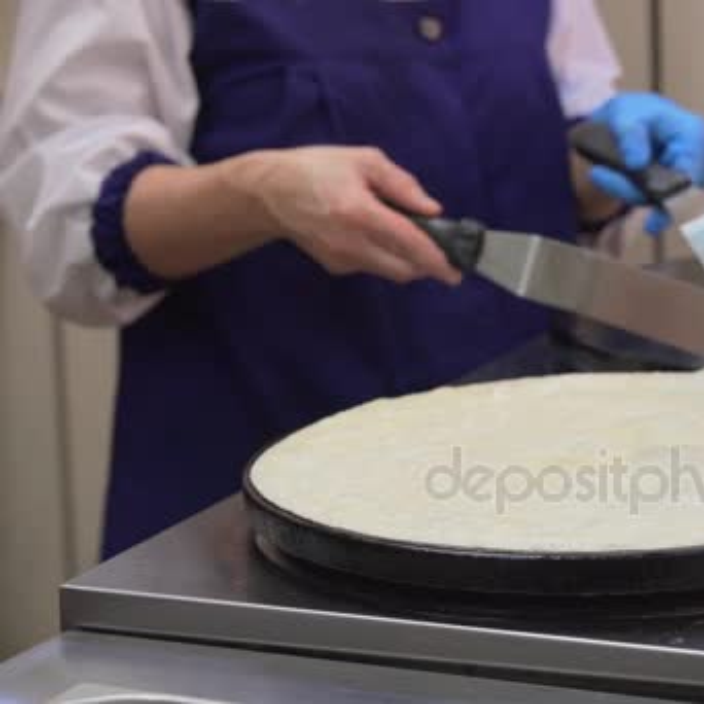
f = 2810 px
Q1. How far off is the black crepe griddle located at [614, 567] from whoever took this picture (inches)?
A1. About 56.2 in from the camera.

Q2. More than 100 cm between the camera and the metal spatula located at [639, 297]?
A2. yes

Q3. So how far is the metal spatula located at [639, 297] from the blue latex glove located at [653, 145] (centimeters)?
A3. About 34.0 cm.

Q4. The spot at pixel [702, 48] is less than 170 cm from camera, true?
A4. no

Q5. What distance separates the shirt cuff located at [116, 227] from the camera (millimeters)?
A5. Depth: 1930 mm.

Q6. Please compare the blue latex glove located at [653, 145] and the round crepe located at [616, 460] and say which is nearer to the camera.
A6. Closer: the round crepe

